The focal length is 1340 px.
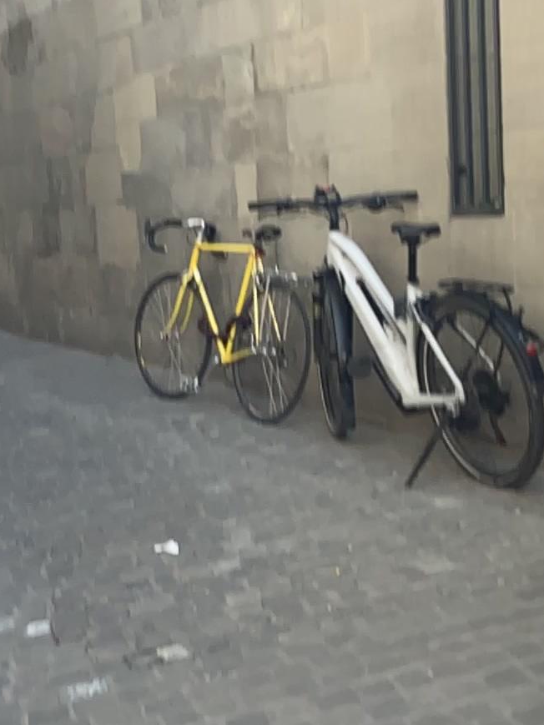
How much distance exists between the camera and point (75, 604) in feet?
13.1

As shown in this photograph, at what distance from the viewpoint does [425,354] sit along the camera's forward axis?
16.2ft

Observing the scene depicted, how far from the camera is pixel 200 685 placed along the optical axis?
3.29 m

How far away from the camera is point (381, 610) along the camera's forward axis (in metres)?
3.67
